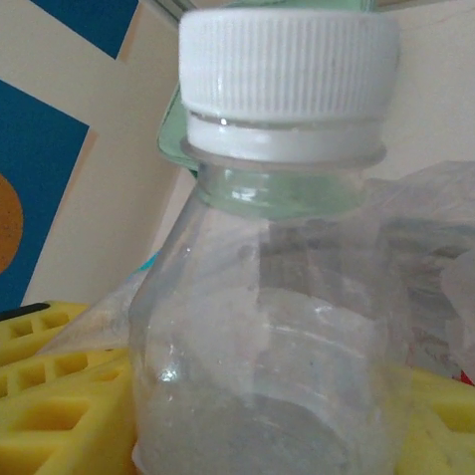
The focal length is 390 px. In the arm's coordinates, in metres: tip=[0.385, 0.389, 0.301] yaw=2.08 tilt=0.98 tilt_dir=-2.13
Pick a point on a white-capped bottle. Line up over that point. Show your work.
White-capped bottle: pixel (273, 279)
Spot straight below the gripper: (468, 381)
Gap right in the picture ≈ 0.018 m, ignoring height (the point only appears left of the landing spot because of the viewpoint)
Gap up in the picture ≈ 0.018 m
Picture right, in the arm's axes = (cos(yaw), sin(yaw)) = (cos(2.08), sin(2.08)) = (-0.487, 0.873)
Picture up, in the arm's axes = (-sin(yaw), cos(yaw)) = (-0.873, -0.487)
Move = gap right * picture right + gap up * picture up = 0.018 * (-0.487, 0.873) + 0.018 * (-0.873, -0.487) = (-0.024, 0.007) m
New position = tip + move = (0.385, 0.389) + (-0.024, 0.007) = (0.361, 0.396) m
Distance to move = sqrt((-0.024)^2 + 0.007^2) = 0.025 m
Lined up already (within 0.02 m)? 0.025 >= 0.02, so no
